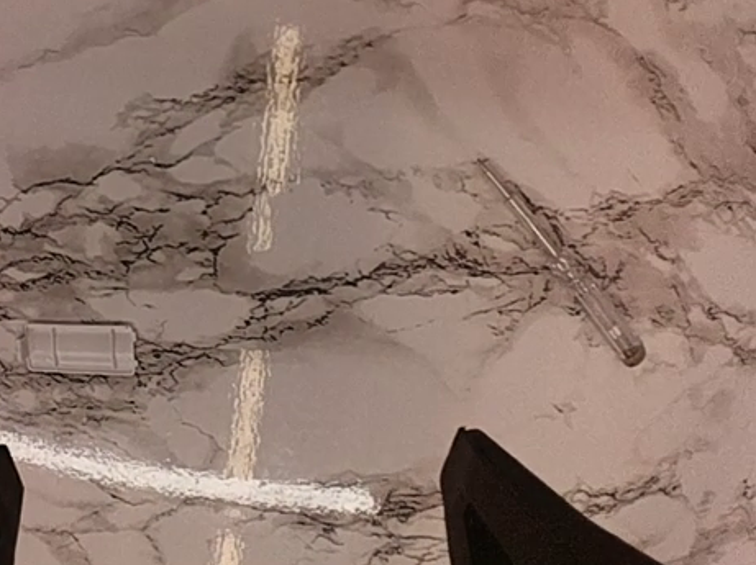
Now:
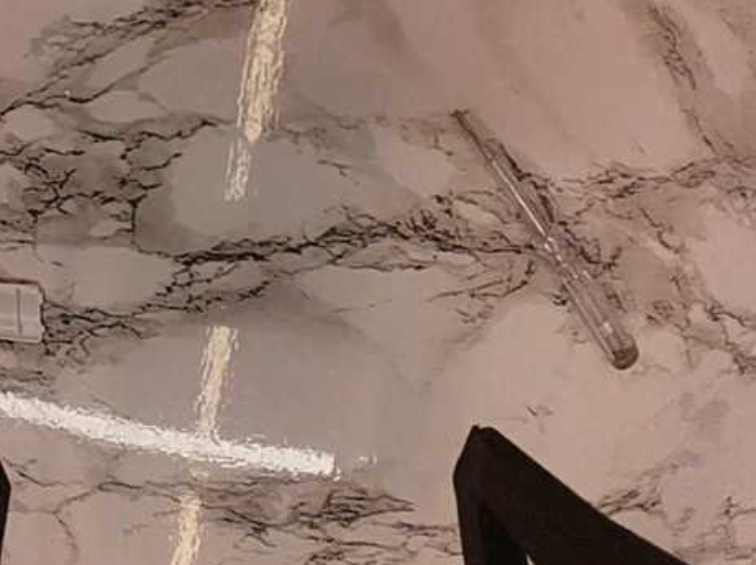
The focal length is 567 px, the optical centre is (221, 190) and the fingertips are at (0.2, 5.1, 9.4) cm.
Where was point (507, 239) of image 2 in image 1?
[526, 263]
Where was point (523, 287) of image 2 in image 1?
[543, 302]
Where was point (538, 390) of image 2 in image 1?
[562, 390]
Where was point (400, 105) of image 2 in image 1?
[432, 158]
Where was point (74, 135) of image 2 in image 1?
[160, 195]
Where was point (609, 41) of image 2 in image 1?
[602, 89]
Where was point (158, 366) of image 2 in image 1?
[239, 389]
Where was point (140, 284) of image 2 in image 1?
[222, 319]
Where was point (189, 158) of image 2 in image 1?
[260, 211]
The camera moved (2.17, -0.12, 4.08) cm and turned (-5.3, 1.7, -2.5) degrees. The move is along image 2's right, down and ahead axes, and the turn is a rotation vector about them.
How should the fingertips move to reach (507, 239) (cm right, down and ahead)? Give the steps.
In image 1: (526, 263)
Lens distortion: too large to triangulate
Depth ≈ 19.9 cm
Right of the camera ≈ 11.0 cm
Down from the camera ≈ 1.9 cm
From the fingertips = (right, down, depth) - fingertips = (11.0, 1.9, 19.9) - (0.2, 5.1, 9.4) = (10.8, -3.2, 10.5) cm
Between the fingers? no
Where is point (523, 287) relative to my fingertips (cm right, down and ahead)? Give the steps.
In image 1: (543, 302)
Lens distortion: too large to triangulate
Depth ≈ 19.9 cm
Right of the camera ≈ 11.9 cm
Down from the camera ≈ 3.8 cm
From the fingertips = (right, down, depth) - fingertips = (11.9, 3.8, 19.9) - (0.2, 5.1, 9.4) = (11.7, -1.3, 10.5) cm
Between the fingers? no
